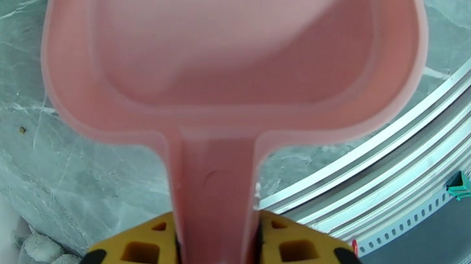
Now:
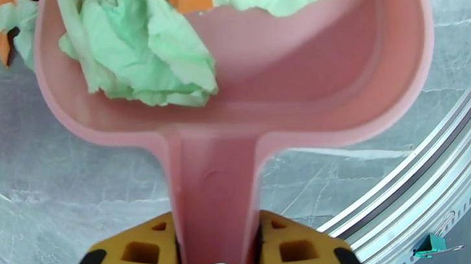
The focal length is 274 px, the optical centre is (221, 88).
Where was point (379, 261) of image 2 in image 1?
[418, 190]
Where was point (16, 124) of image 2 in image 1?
hidden
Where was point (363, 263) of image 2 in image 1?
[405, 187]
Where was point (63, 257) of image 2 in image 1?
[126, 172]
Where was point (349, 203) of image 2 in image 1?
[401, 113]
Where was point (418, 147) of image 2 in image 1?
[454, 74]
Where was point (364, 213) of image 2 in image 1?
[412, 128]
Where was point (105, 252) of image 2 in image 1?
on the gripper
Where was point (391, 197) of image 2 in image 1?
[433, 118]
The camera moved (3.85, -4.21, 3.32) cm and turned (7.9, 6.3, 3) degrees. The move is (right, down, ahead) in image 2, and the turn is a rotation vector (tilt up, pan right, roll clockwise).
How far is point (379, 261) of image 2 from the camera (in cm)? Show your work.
Same point in image 1: (418, 190)
Lens distortion: too large to triangulate
Depth ≈ 18.7 cm
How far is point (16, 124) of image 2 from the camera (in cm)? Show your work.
Same point in image 1: hidden, so can't triangulate
Depth ≈ 14.7 cm
